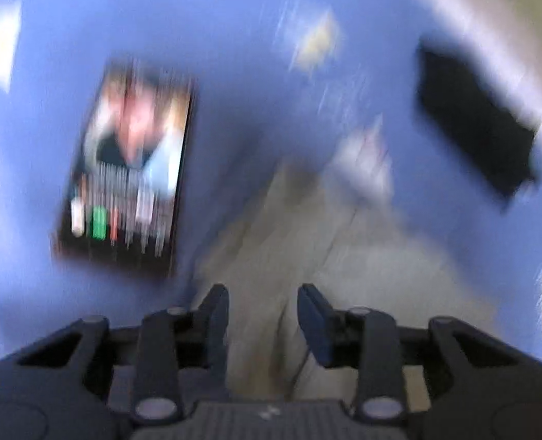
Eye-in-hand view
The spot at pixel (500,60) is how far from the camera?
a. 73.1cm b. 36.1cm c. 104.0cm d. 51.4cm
a
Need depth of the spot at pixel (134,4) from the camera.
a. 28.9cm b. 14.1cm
a
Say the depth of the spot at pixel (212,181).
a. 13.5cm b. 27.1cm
b
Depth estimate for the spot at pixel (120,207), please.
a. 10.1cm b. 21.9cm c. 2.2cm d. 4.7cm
b
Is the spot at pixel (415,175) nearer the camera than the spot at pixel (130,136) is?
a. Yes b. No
b
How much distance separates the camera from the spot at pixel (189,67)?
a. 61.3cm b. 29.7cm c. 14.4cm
b
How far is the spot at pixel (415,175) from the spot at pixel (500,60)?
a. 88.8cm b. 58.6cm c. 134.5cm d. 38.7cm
b
